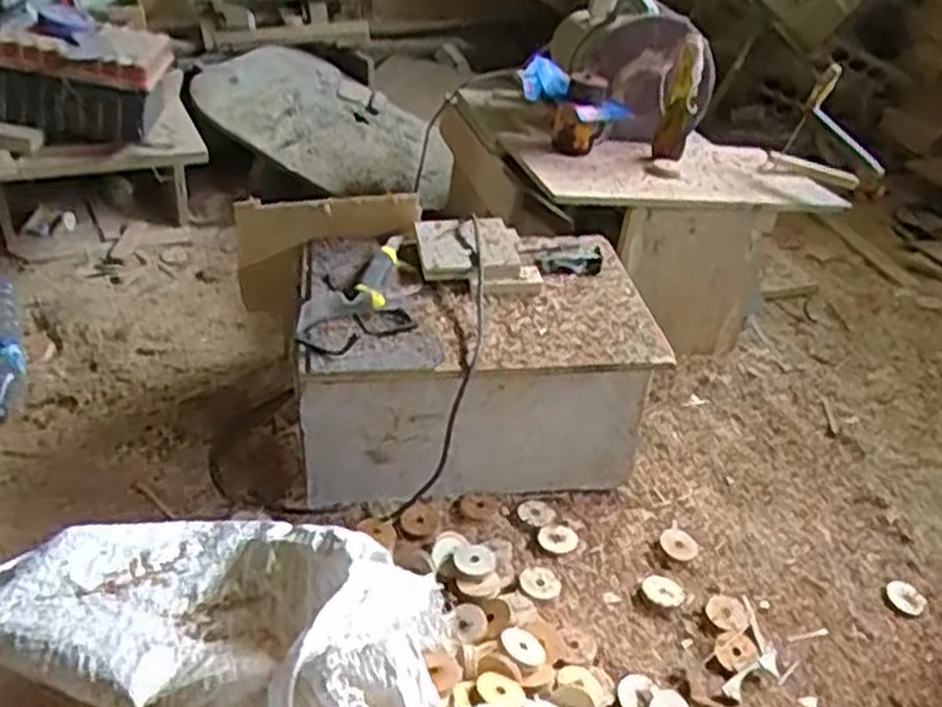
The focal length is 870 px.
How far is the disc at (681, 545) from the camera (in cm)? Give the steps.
Edge pixels: (659, 545), (699, 545)
True span ≈ 5.3 cm
Span in pixels = 699 - 659 = 40 px
Depth = focal length * true span / span in pixels = 870 * 5.3 / 40 = 115.3 cm
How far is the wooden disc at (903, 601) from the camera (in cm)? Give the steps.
Edge pixels: (887, 583), (923, 612)
True span ≈ 6.2 cm
Span in pixels = sqrt((923 - 887)^2 + (612 - 583)^2) = 46 px
Depth = focal length * true span / span in pixels = 870 * 6.2 / 46 = 117.3 cm
